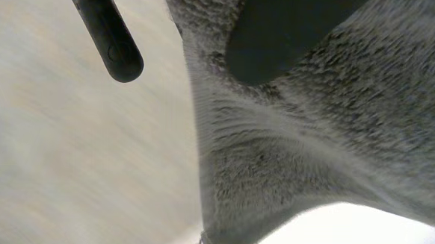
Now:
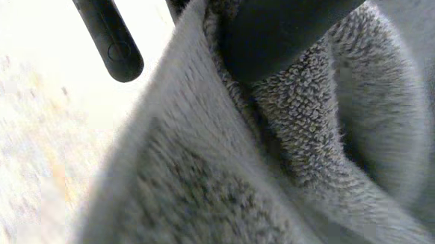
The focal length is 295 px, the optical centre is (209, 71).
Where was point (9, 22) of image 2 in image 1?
out of view
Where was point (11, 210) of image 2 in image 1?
out of view
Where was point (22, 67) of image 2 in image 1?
out of view
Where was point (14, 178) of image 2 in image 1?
out of view
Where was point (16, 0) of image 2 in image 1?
out of view
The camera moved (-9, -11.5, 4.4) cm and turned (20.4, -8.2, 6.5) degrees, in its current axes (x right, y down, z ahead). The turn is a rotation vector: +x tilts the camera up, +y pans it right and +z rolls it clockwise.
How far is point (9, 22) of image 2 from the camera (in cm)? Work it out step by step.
Match in image 1: out of view, so can't triangulate
Depth by eye ≈ 63.1 cm
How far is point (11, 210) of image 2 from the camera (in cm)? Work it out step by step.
Match in image 1: out of view, so can't triangulate
Depth by eye ≈ 51.8 cm
